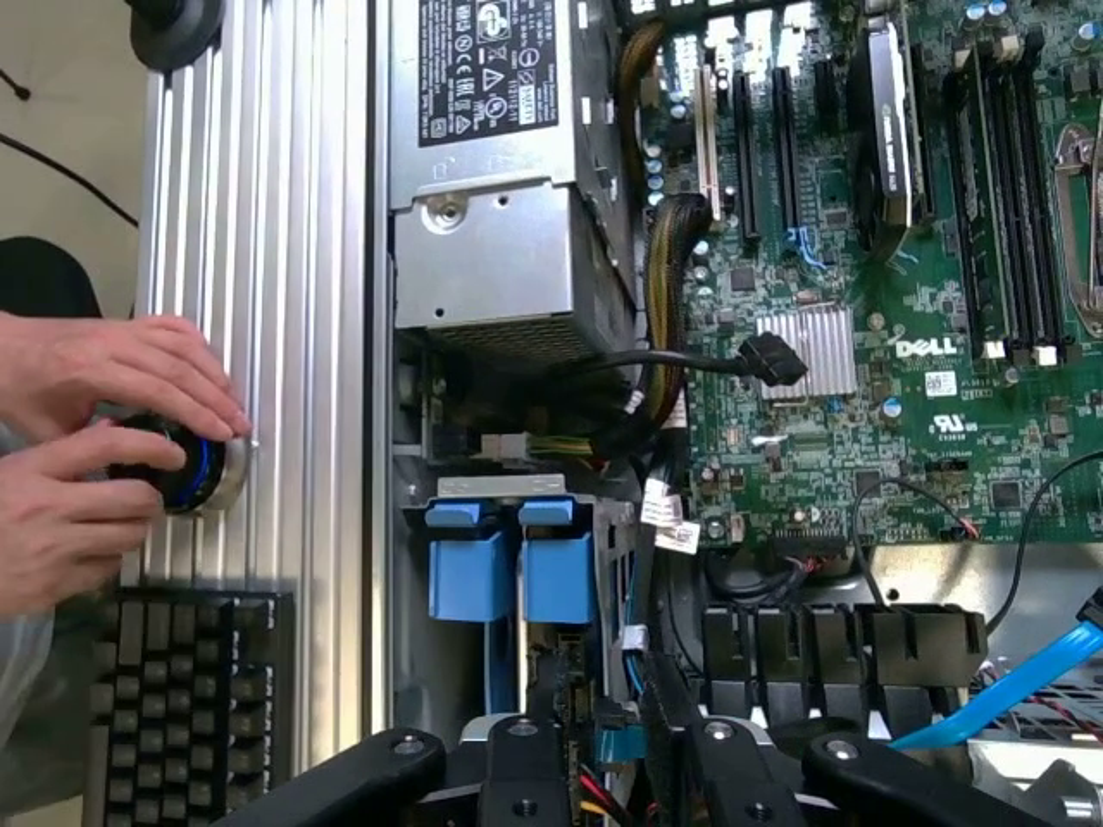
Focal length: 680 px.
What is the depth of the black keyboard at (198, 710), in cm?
42.0
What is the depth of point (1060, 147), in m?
0.320
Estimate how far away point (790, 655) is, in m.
0.258
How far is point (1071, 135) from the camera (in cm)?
31.9
